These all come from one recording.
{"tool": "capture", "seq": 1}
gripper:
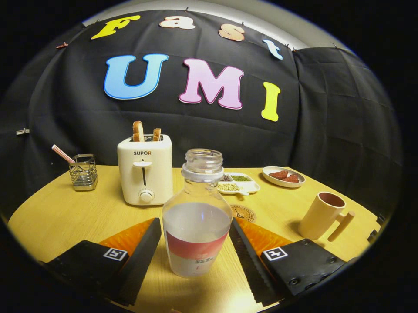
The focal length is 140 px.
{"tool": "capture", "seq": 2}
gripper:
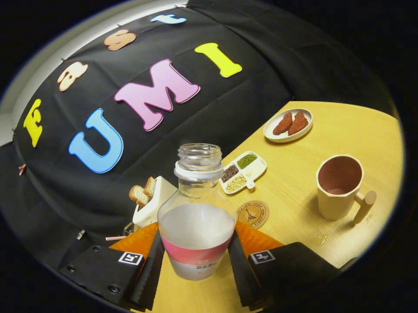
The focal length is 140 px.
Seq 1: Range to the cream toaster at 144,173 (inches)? 10.5 inches
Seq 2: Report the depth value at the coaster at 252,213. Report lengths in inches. 11.9 inches
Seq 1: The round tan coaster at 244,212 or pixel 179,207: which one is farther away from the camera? the round tan coaster at 244,212
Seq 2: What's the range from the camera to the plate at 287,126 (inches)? 18.7 inches
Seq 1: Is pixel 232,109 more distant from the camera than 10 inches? yes
